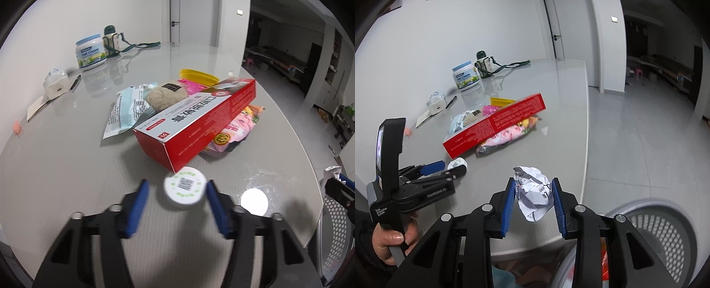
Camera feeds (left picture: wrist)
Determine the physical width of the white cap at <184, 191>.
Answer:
Approximately 3.8 centimeters
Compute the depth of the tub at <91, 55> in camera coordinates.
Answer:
Approximately 39.1 centimeters
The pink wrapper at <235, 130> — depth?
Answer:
Approximately 14.9 centimeters
